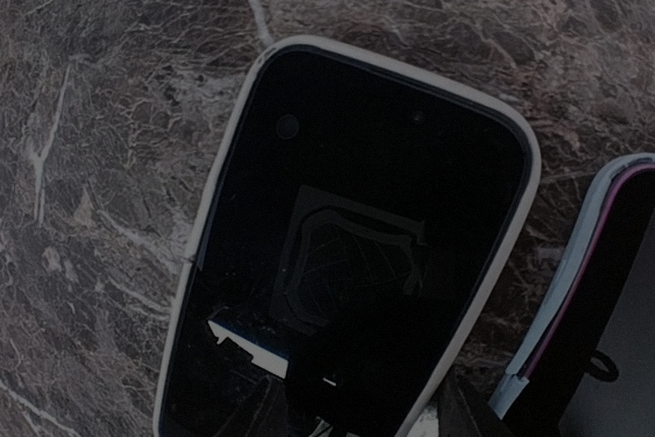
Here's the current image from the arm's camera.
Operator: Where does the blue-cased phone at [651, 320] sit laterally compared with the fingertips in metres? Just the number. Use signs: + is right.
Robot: 0.072
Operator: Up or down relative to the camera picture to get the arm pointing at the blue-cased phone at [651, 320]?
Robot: up
